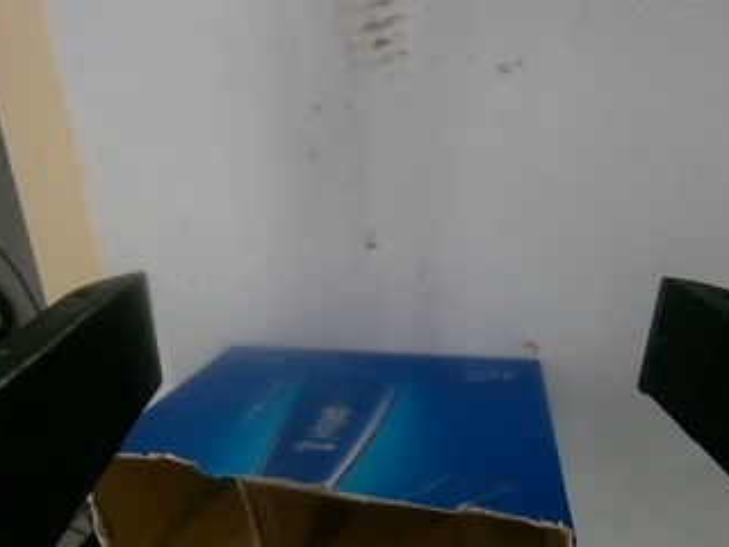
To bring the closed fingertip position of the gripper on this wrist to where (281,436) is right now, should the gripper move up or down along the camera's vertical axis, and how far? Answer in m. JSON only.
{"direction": "down", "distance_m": 0.084}

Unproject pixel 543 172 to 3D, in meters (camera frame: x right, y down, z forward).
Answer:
(0.116, -0.066, 0.324)

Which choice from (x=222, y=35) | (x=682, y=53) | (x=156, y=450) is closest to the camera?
(x=156, y=450)

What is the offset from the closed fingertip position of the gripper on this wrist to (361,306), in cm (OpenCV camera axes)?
(-0.9, 1.8, 26.5)

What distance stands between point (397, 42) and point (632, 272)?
215mm

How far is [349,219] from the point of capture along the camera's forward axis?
0.362m

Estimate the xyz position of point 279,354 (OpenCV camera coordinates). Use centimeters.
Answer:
(-6.8, 6.4, 38.9)

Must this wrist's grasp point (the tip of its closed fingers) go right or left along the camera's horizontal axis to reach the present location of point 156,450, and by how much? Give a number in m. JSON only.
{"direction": "left", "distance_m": 0.121}

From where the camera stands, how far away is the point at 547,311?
1.140 feet

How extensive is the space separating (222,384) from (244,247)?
108 mm

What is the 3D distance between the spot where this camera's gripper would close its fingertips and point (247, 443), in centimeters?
19.2

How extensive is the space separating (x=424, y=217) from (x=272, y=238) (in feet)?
0.389

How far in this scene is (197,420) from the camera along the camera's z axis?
0.297 metres

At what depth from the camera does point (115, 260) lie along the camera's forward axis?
42.2 centimetres

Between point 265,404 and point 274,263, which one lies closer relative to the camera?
point 265,404

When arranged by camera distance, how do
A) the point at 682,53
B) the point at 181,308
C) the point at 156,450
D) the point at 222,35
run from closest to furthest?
the point at 156,450 < the point at 682,53 < the point at 222,35 < the point at 181,308

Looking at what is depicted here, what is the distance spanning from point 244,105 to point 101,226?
17.1cm

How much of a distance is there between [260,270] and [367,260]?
88 mm

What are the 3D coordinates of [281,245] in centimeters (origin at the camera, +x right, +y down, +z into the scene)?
(-6.5, -2.2, 38.1)

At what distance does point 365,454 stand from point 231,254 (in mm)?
205

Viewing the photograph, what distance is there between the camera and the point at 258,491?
25.8cm

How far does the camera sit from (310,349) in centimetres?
39.7

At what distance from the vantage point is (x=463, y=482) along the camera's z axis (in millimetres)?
232

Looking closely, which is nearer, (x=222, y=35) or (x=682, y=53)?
(x=682, y=53)

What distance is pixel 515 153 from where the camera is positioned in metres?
0.325

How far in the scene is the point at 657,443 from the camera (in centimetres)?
35.5
